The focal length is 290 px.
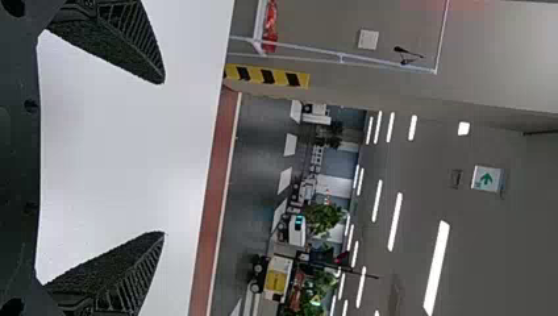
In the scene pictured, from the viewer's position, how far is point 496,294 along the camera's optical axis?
251.6 cm

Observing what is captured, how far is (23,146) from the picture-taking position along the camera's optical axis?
0.09 m

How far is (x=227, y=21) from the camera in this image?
51.6 centimetres

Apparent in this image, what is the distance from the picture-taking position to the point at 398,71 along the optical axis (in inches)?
75.24

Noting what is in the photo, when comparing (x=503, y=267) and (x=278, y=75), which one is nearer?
(x=278, y=75)

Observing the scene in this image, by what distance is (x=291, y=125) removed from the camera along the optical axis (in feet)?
23.31

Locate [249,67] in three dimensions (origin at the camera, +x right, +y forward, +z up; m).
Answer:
(-0.219, 2.098, 0.656)

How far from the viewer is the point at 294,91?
7.620ft

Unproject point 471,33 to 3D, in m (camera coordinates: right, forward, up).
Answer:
(1.248, 1.827, 0.799)

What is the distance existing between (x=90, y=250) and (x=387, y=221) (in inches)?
288.98

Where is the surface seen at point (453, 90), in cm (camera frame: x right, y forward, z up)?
(113.8, 184.8, 43.6)

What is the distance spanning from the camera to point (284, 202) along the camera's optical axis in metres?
8.04

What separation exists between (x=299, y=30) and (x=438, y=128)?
139.16 inches

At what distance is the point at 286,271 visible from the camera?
5.17 m

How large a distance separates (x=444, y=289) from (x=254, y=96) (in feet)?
11.03

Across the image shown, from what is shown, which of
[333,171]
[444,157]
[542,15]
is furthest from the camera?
[333,171]

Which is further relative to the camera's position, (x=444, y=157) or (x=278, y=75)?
(x=444, y=157)

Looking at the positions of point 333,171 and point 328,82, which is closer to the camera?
point 328,82

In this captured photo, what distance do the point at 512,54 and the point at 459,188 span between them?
2.18 meters

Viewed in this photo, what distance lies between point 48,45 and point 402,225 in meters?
6.25

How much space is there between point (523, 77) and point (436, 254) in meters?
2.77

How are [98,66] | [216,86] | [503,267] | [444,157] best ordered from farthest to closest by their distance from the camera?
[444,157] > [503,267] > [216,86] > [98,66]

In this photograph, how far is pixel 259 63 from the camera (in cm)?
207.7
